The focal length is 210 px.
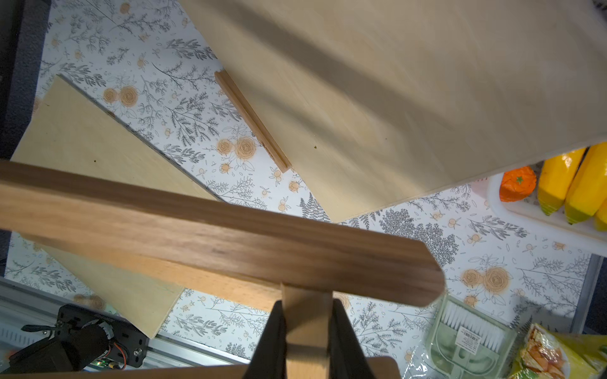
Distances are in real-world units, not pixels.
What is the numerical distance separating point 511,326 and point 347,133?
449 mm

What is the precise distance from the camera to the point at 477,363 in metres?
0.358

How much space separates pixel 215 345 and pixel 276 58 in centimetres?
48.2

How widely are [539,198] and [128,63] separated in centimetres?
77.3

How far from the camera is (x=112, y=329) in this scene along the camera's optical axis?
426mm

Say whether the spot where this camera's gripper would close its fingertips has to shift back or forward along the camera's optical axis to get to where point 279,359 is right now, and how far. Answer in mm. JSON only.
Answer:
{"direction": "back", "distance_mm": 26}

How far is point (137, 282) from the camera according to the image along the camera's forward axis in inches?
16.74

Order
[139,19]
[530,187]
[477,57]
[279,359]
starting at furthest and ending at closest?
[139,19] > [530,187] > [477,57] > [279,359]

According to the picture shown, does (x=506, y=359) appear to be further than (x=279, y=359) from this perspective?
Yes

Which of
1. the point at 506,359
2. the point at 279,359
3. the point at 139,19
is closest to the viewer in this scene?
the point at 279,359

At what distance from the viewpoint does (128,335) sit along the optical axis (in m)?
0.427

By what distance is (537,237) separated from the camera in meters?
0.370

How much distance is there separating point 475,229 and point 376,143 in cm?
32.2

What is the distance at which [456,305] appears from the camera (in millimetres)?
376

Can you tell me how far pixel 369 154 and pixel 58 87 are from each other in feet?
2.090

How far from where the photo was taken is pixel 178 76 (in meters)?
0.420

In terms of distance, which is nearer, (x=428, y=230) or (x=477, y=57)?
(x=477, y=57)

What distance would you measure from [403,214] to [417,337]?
0.690ft

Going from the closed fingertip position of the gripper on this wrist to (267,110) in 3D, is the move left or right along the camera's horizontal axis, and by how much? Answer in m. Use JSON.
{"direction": "left", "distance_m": 0.059}

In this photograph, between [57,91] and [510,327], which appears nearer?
[510,327]

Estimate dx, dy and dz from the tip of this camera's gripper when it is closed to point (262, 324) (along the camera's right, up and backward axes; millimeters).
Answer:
(-86, -191, -315)

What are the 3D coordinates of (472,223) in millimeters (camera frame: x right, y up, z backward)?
(296, -54, -378)

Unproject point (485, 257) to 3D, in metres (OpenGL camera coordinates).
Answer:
(0.317, -0.110, -0.376)

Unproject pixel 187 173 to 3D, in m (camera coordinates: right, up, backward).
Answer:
(-0.237, 0.033, -0.421)

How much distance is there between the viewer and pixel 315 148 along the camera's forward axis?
268 mm

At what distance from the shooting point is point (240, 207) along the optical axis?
71 millimetres

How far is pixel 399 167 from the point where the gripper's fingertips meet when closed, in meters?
0.135
